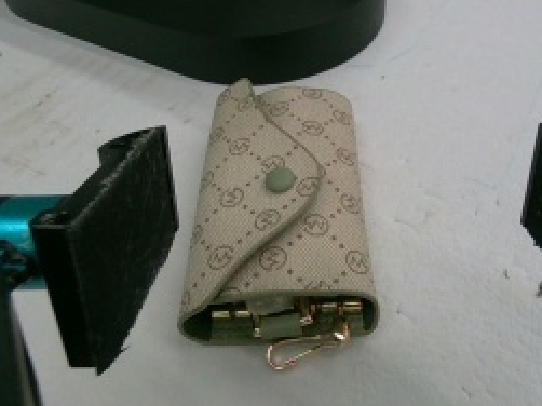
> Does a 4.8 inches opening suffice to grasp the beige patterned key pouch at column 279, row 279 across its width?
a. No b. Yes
b
